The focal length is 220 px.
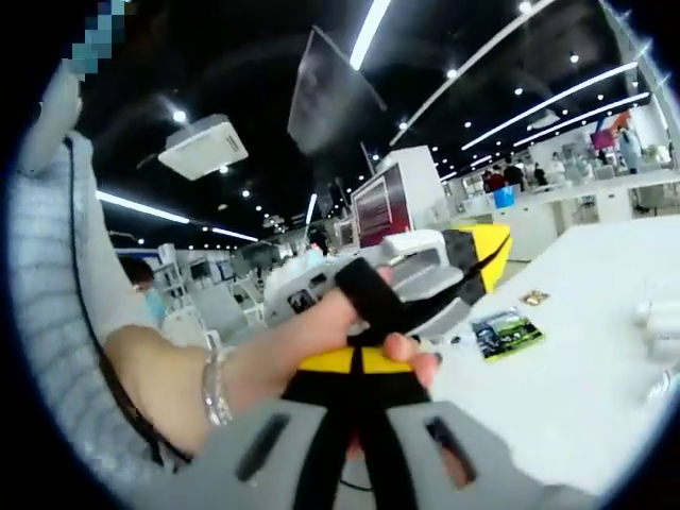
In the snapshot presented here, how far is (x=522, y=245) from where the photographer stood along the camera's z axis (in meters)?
0.36

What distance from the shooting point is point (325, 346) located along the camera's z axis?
0.280 ft

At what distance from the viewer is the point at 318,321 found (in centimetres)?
8.8

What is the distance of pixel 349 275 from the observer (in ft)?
0.30

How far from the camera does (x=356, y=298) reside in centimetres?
9.1

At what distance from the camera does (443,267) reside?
94 millimetres

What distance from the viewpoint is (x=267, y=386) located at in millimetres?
72

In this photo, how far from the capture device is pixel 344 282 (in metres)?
0.09

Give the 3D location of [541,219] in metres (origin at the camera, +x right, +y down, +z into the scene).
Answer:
(0.463, -0.072, 0.395)

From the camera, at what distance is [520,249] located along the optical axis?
0.36m
